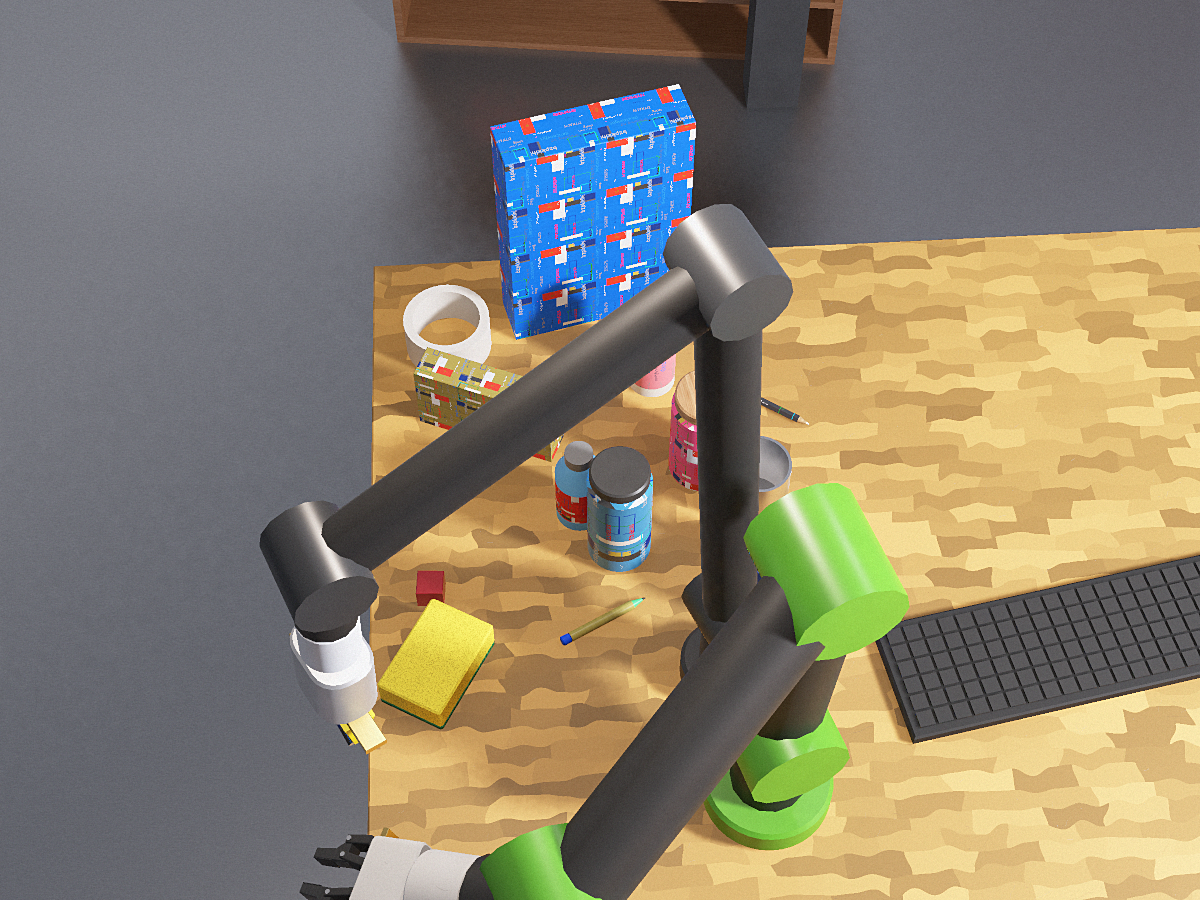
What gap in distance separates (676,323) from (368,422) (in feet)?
5.79

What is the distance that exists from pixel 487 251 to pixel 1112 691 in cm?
164.3

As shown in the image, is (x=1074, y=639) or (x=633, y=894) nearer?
(x=633, y=894)

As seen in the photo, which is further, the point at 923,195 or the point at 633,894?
the point at 923,195

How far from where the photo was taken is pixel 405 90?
3440 millimetres

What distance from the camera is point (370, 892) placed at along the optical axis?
1514 millimetres

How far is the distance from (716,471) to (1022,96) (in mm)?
2135

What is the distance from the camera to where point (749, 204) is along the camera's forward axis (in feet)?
10.77

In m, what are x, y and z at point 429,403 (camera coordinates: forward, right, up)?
(2.029, -0.186, 0.051)

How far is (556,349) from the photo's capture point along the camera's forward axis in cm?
212.2

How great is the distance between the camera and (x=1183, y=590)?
6.322 ft

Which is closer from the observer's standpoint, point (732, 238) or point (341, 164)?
point (732, 238)

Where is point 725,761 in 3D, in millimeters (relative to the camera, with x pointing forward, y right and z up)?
(1447, 98, -243)

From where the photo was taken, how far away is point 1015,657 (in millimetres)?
1884

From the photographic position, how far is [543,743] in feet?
6.07

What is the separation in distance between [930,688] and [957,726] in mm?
47

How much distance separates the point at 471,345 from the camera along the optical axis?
2066 millimetres
